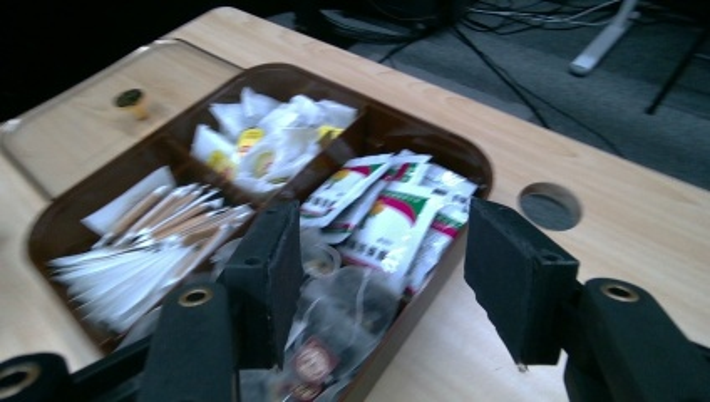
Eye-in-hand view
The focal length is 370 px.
Depth to the spot at (226,221), please. Measure in centimetres. Just the number. -> 25.2
What is the distance between the camera and the spot at (46,190) (centimetres)? Just the number. -> 35.8
The spot at (622,305) is how far from the camera (centimetres)? Just the number. -> 6.0
For the log: distance between the spot at (697,206) and the spot at (486,84) (centimetres)? Just the number. -> 130.5
What distance is the spot at (697,206) from the camera at (centimetres)? Just the number. -> 29.1
What depth would a depth sensor at the camera report for the spot at (104,205) (centimetres)? Just the number. -> 28.7
The spot at (46,190) is how far from the spot at (622,305) (centimetres)? Just the number. -> 46.1
